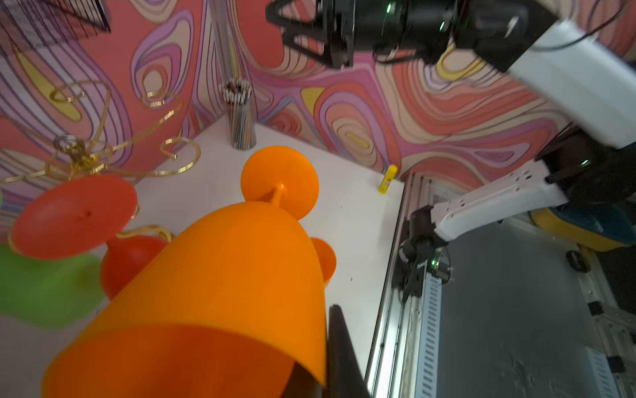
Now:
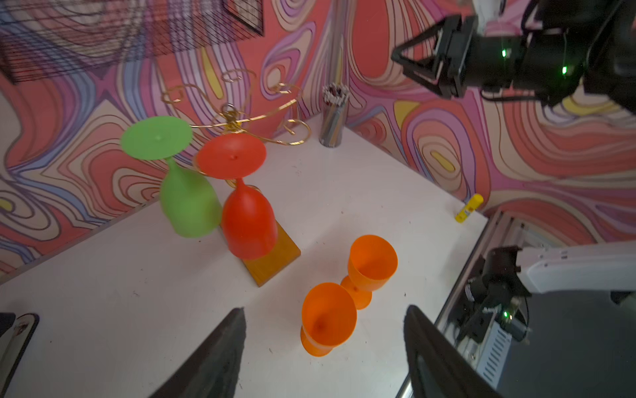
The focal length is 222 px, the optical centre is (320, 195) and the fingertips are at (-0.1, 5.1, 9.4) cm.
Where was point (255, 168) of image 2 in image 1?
[126, 220]
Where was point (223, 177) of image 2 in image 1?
[69, 252]
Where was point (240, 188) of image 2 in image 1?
[115, 246]
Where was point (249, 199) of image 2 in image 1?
[136, 250]
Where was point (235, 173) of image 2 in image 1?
[95, 236]
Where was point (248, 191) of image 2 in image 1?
[132, 242]
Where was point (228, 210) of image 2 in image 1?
[106, 275]
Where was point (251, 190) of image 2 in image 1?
[134, 239]
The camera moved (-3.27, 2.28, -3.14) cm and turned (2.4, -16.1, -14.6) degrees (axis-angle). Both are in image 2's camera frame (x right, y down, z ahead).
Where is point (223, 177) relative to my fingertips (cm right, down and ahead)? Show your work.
Match in image 1: (69, 252)
Lens distortion: small
Without the rotation = (69, 252) rotated by (-2.4, 16.1, 14.6) degrees = (173, 204)
Parallax in x = 173 - 223 = -50 px
Pixels from centre = 173 - 320 = -147 px
Depth = (focal length × move right - pixels from centre × move ahead) / parallax = (222 × (-3.27) - (-147) × (-3.14)) / (-50) = (-725.94 - 461.58) / (-50) = -1187.52 / (-50) = 23.8 cm
Right of the camera = (x - centre x) × depth / focal length = (223 - 320) × 23.8 / 222 = -10.4 cm
Down from the camera = (y - centre y) × depth / focal length = (177 - 195) × 23.8 / 222 = -1.9 cm
From the fingertips = (right, down, depth) - fingertips = (-10.4, -1.9, 23.8) - (-0.1, 5.1, 9.4) = (-10.3, -7.0, 14.4) cm
Is that point where the fingertips would close? no
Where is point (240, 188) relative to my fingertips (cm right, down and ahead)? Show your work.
Match in image 1: (115, 246)
Lens distortion: small
Without the rotation = (115, 246) rotated by (-2.4, 16.1, 14.6) degrees = (202, 209)
Parallax in x = 202 - 240 = -38 px
Pixels from centre = 202 - 320 = -118 px
Depth = (focal length × move right - pixels from centre × move ahead) / parallax = (222 × (-3.27) - (-118) × (-3.14)) / (-38) = (-725.94 - 370.52) / (-38) = -1096.46 / (-38) = 28.9 cm
Right of the camera = (x - centre x) × depth / focal length = (240 - 320) × 28.9 / 222 = -10.4 cm
Down from the camera = (y - centre y) × depth / focal length = (188 - 195) × 28.9 / 222 = -0.9 cm
From the fingertips = (right, down, depth) - fingertips = (-10.4, -0.9, 28.9) - (-0.1, 5.1, 9.4) = (-10.3, -6.0, 19.5) cm
Is that point where the fingertips would close? no
